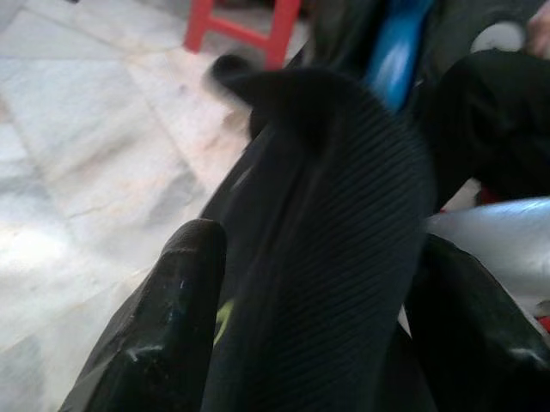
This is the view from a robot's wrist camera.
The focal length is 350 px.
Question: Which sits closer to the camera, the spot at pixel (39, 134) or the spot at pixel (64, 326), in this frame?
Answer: the spot at pixel (64, 326)

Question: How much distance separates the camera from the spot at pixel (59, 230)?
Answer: 725 mm

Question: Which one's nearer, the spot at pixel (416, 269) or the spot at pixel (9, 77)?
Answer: the spot at pixel (416, 269)

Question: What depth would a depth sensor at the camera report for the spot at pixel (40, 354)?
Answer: 614 mm

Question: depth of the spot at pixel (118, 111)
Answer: 908 mm

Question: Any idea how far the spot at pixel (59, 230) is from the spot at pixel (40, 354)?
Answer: 243 mm

